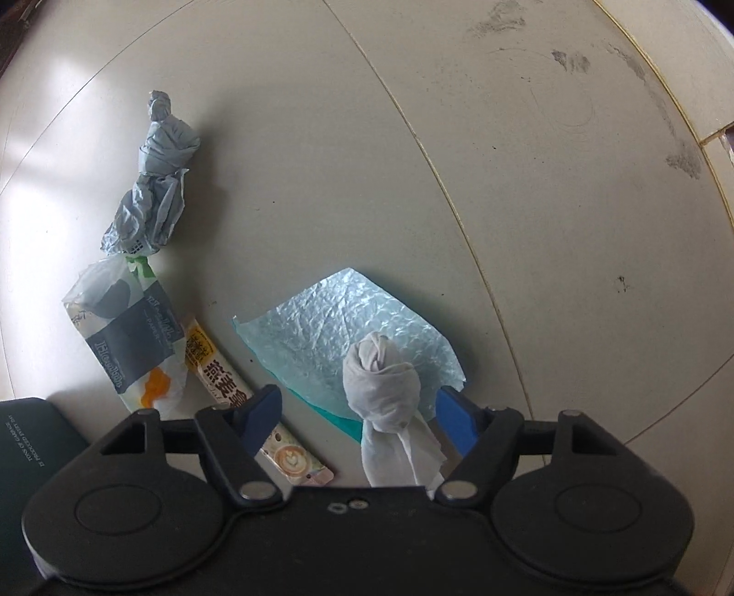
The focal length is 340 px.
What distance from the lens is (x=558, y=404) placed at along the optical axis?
205 mm

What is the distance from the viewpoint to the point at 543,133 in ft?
0.66

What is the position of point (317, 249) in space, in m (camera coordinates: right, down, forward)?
(-0.029, -0.043, 0.225)

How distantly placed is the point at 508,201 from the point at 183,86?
30.4cm

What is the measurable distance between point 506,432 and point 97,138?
0.43 m

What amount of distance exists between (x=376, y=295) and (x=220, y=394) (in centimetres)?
13.2

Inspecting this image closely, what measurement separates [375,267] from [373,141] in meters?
0.09

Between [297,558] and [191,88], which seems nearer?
[297,558]

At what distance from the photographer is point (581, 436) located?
75 mm

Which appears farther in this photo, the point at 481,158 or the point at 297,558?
the point at 481,158

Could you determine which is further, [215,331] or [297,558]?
[215,331]

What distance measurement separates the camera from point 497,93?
0.20m

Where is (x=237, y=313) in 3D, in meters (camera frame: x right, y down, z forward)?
(-0.087, -0.001, 0.234)

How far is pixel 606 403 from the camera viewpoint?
0.20 m

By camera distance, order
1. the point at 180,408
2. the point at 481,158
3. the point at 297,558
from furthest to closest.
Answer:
the point at 180,408
the point at 481,158
the point at 297,558

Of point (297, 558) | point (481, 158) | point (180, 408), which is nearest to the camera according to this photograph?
point (297, 558)

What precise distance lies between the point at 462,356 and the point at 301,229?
0.447 feet

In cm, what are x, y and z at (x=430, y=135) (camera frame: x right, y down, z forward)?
(4.9, -12.5, 21.3)

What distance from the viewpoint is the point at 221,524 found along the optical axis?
46 millimetres

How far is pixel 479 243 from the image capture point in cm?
21.1

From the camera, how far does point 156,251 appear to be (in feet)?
0.75

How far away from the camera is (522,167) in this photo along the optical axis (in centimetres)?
20.5

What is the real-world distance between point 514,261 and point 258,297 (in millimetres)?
175
